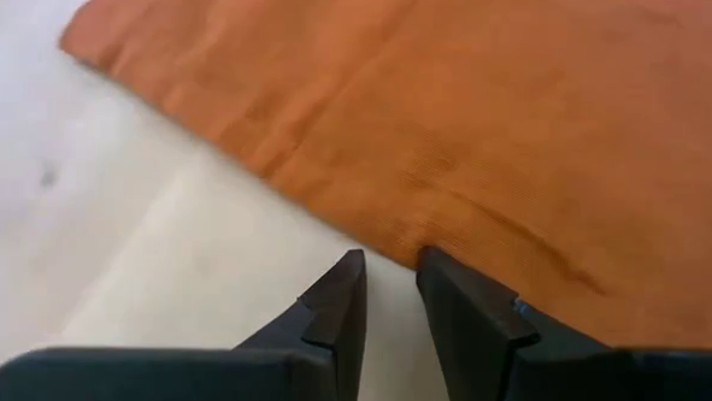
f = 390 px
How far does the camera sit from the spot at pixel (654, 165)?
About 10.5 cm.

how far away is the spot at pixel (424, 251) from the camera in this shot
The spot at pixel (424, 251) sits about 10.4 cm away.

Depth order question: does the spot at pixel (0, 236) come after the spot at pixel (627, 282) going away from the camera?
Yes

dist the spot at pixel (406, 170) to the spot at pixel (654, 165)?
About 6.8 cm.

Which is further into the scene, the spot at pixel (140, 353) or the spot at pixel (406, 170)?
The more distant is the spot at pixel (406, 170).

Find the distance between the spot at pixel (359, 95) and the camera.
Depth: 12.1 cm.

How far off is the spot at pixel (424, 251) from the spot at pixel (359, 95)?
Around 5.2 cm, point to point.

